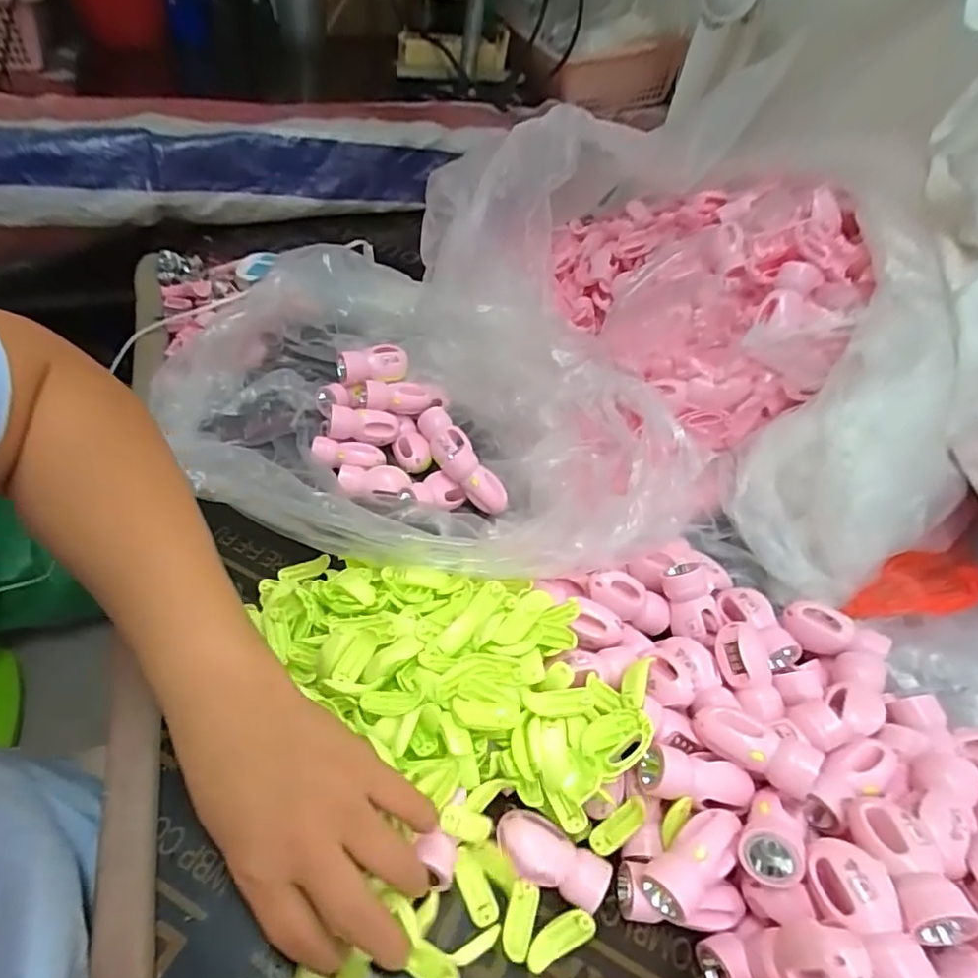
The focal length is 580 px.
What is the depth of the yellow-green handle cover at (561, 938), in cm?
32.7
